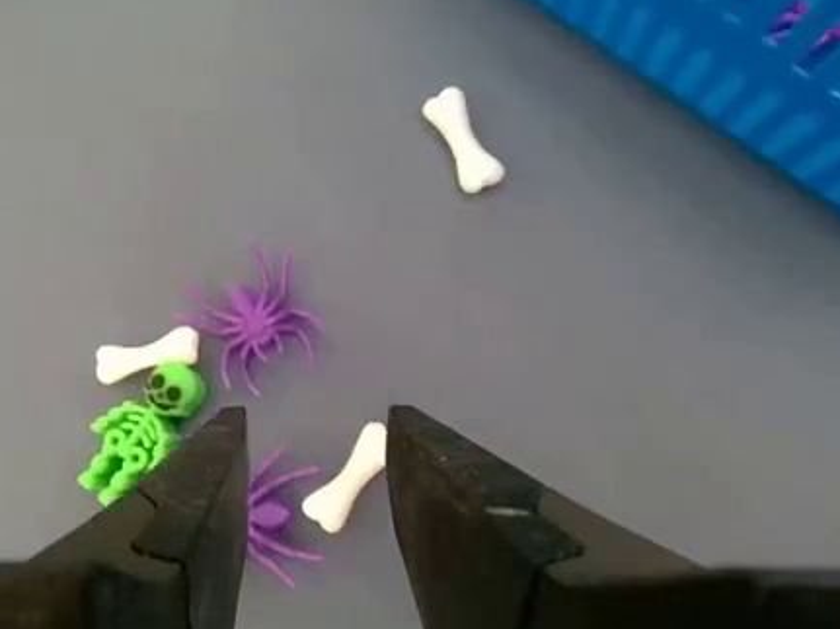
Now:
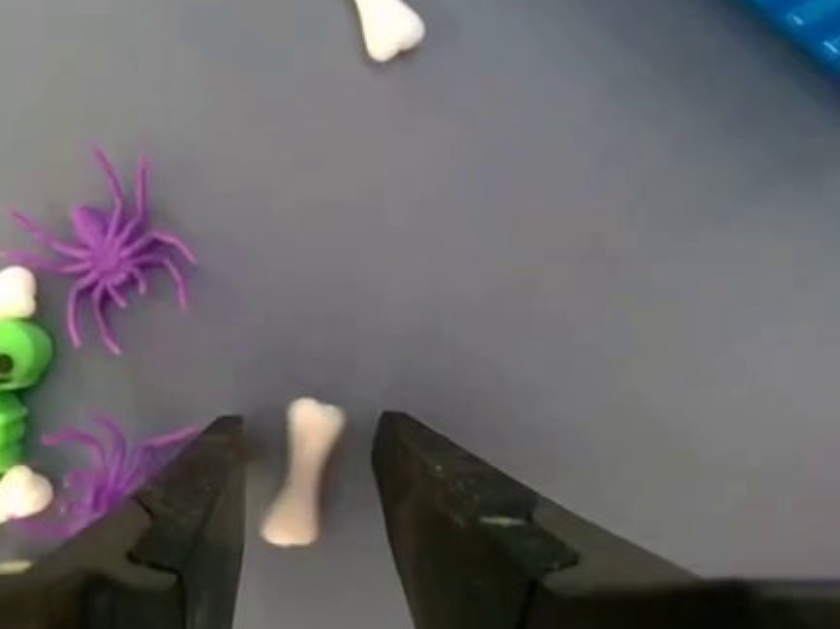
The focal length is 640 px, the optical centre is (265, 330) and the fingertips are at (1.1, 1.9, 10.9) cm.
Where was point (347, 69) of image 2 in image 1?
[443, 197]
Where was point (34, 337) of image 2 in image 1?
[195, 378]
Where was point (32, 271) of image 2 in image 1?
[197, 331]
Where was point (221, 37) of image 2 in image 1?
[351, 172]
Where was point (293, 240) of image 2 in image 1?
[398, 320]
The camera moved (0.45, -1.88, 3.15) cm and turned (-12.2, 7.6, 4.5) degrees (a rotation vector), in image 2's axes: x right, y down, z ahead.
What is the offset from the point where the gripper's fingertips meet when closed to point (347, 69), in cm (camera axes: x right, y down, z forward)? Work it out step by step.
Same point in image 1: (443, 197)
Lens distortion: small
Corrected for the turn = (443, 197) rotated by (12.2, -7.6, -4.5) degrees = (347, 41)
Parallax in y = 41 − 69 = -28 px
Pixels from centre = 41 − 330 = -289 px
Depth = (focal length × move down − pixels from centre × move ahead) ÷ parallax = (640 × (-1.88) − (-289) × 3.15) ÷ (-28) = (-1203.2 − (-910.35)) ÷ (-28) = -292.85 ÷ (-28) = 10.5 cm
Right of the camera = (x − centre x) × depth ÷ focal length = (347 − 265) × 10.5 ÷ 640 = 1.3 cm
Down from the camera = (y − centre y) × depth ÷ focal length = (69 − 330) × 10.5 ÷ 640 = -4.3 cm
From the fingertips = (right, down, depth) − fingertips = (1.3, -4.3, 10.5) − (1.1, 1.9, 10.9) = (0.2, -6.2, -0.4) cm
Between the fingers? no
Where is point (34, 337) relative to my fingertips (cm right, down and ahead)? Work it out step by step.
Same point in image 1: (195, 378)
Lens distortion: small
Corrected for the turn = (195, 378) rotated by (12.2, -7.6, -4.5) degrees = (105, 249)
Parallax in y = 249 − 337 = -88 px
Pixels from centre = 249 − 330 = -81 px
Depth = (focal length × move down − pixels from centre × move ahead) ÷ parallax = (640 × (-1.88) − (-81) × 3.15) ÷ (-88) = (-1203.2 − (-255.15)) ÷ (-88) = -948.05 ÷ (-88) = 10.8 cm
Right of the camera = (x − centre x) × depth ÷ focal length = (34 − 265) × 10.8 ÷ 640 = -3.9 cm
Down from the camera = (y − centre y) × depth ÷ focal length = (337 − 330) × 10.8 ÷ 640 = 0.1 cm
From the fingertips = (right, down, depth) − fingertips = (-3.9, 0.1, 10.8) − (1.1, 1.9, 10.9) = (-5.0, -1.8, -0.1) cm
Between the fingers? maybe
